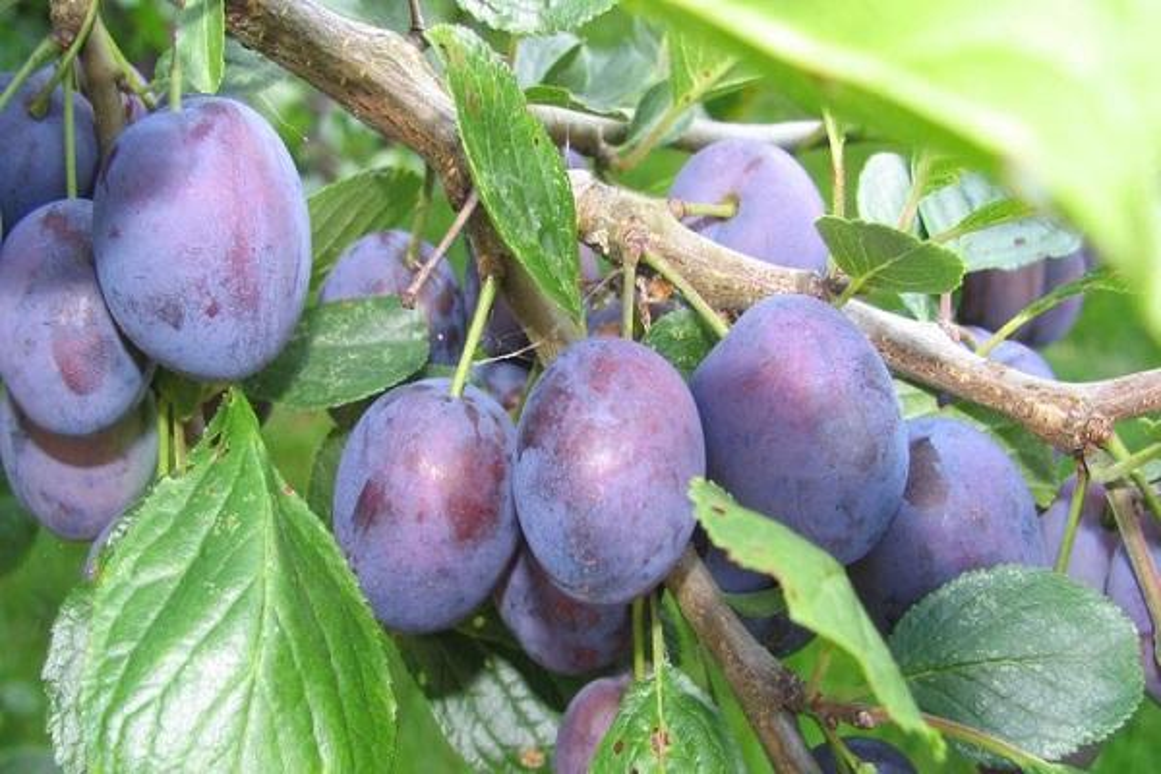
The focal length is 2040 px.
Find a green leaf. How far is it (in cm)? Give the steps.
Position in the image: (513, 165)
Edge pixels: (447, 26), (579, 316)
Apparent size = √((579 - 447)² + (316 - 26)²) = 319 px
Real size ≈ 4.5 cm
Depth = focal length · real size / apparent size = 2040 · 4.5 / 319 = 28.8 cm
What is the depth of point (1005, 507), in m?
0.318
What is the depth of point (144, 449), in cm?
35.1
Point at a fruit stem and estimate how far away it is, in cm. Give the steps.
Position in the image: (70, 138)
Edge pixels: (70, 66), (70, 198)
Apparent size = 198 - 66 = 132 px
Real size ≈ 2.1 cm
Depth = focal length · real size / apparent size = 2040 · 2.1 / 132 = 32.5 cm
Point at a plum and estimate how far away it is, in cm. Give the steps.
Position in the image: (202, 238)
Edge pixels: (188, 99), (219, 380)
Apparent size = √((219 - 188)² + (380 - 99)²) = 283 px
Real size ≈ 4.2 cm
Depth = focal length · real size / apparent size = 2040 · 4.2 / 283 = 30.3 cm
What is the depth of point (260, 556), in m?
0.302
